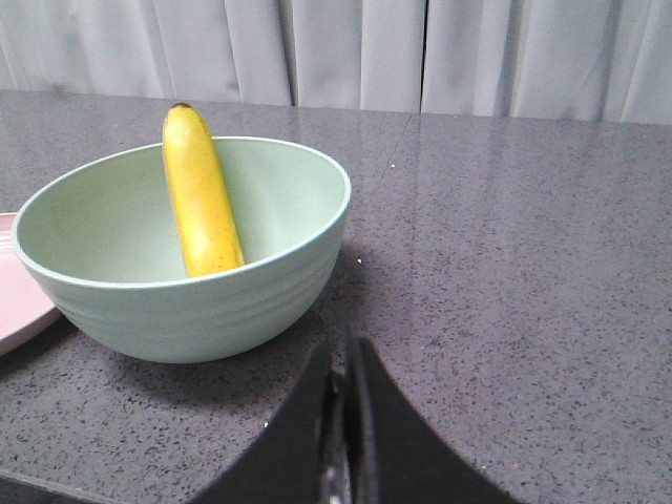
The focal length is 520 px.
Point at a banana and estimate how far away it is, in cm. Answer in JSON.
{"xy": [200, 198], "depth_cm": 36.1}
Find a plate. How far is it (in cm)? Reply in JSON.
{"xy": [32, 307], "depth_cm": 38.1}
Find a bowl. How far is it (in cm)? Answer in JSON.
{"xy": [95, 235], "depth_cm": 36.3}
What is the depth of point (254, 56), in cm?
77.1
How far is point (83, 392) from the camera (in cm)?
31.1
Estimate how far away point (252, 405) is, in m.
0.298
